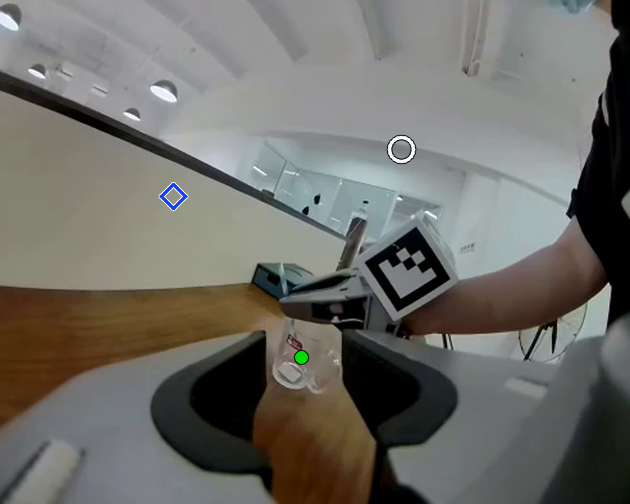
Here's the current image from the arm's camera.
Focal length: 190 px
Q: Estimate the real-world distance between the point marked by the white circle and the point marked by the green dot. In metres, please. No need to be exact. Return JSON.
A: {"answer_m": 2.4}
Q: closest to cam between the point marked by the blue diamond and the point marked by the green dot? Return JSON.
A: {"answer": "point marked by the green dot"}
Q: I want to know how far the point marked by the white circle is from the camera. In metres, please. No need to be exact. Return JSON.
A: {"answer_m": 2.0}
